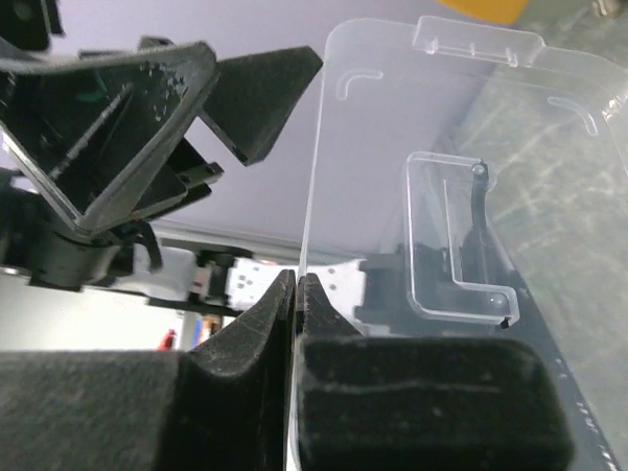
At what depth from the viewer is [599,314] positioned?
32.7 centimetres

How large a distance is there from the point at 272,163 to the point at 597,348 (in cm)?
47.9

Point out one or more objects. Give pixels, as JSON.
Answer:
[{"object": "black handle", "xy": [475, 230]}]

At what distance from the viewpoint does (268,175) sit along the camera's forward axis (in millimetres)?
665

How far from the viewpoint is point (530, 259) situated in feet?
1.340

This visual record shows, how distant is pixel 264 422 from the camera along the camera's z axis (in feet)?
0.204

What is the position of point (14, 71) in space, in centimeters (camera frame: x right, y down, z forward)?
(-11.3, -6.2, 15.2)

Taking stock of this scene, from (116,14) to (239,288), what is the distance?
0.373 meters

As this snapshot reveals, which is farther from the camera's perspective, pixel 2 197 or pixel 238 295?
pixel 238 295

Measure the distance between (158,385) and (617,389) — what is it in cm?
37.5

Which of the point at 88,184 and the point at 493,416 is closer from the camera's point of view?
the point at 493,416

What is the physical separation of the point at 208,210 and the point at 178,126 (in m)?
0.604

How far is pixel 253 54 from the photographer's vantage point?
0.209 metres

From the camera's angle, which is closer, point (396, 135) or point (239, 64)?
point (239, 64)

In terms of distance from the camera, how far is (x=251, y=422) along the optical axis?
0.057 meters

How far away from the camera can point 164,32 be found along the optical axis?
515 millimetres

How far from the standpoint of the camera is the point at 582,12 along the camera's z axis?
39.5 cm

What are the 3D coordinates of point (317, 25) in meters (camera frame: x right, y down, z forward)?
(0.004, -0.262, 0.505)
